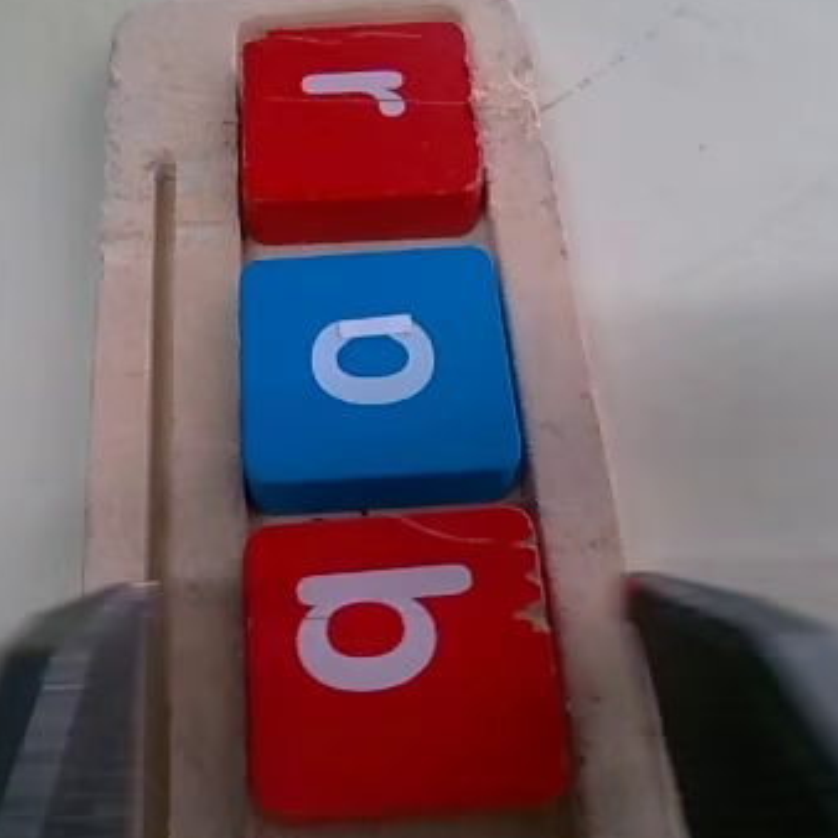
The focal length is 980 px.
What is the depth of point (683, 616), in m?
0.09
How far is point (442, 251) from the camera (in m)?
0.12
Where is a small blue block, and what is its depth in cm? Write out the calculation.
Location: (378, 363)
Edges: (241, 389), (508, 371)
Apparent span = sqrt((508 - 241)^2 + (389 - 371)^2) = 268 px
Actual span ≈ 3.1 cm
Depth = focal length * actual span / apparent span = 980 * 3.1 / 268 = 11.3 cm
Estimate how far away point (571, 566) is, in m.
0.11
